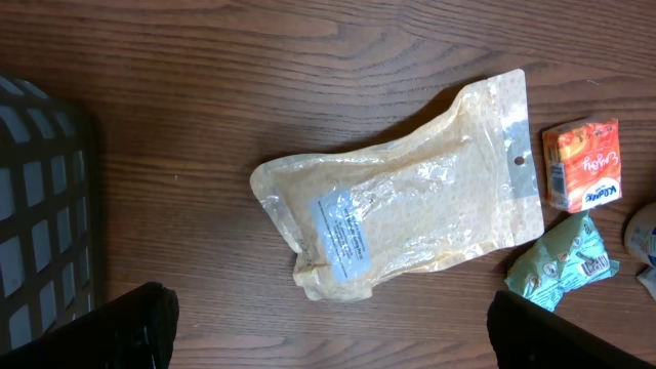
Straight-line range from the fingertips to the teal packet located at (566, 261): 29 cm.
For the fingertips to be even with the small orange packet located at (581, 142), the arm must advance 19 cm.
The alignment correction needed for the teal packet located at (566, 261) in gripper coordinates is 21 cm to the right and 12 cm down.
